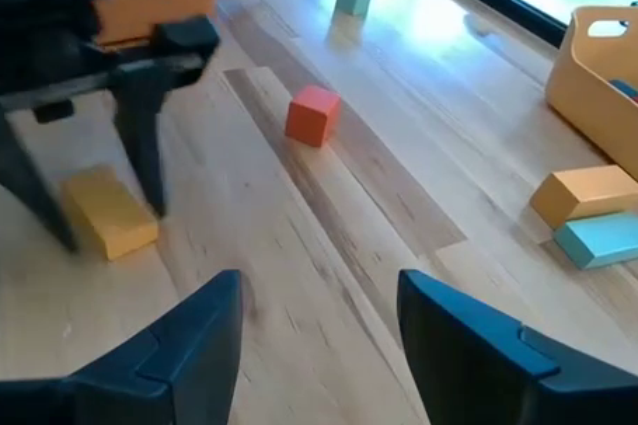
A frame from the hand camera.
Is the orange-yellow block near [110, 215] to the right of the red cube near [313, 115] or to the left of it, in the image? left
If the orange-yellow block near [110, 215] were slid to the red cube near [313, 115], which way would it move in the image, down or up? up
